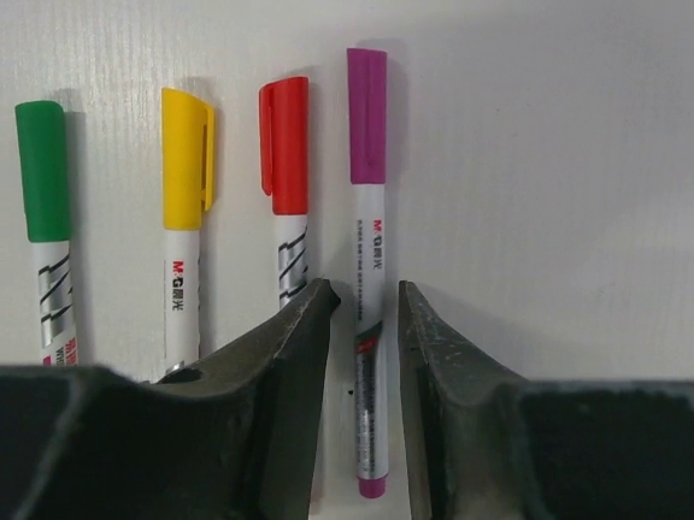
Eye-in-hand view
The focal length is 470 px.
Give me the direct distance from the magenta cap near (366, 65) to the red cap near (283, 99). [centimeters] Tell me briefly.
About 2.6 centimeters.
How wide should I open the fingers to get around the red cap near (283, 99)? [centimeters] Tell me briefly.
About 1.4 centimeters, judging by the image.
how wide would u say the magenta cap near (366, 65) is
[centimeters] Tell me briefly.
About 1.0 centimeters, judging by the image.
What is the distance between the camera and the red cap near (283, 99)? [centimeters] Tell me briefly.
Around 13.7 centimeters.
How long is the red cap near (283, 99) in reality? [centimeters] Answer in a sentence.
It's about 3.9 centimeters long.
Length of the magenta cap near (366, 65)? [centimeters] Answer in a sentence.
It measures roughly 3.9 centimeters.
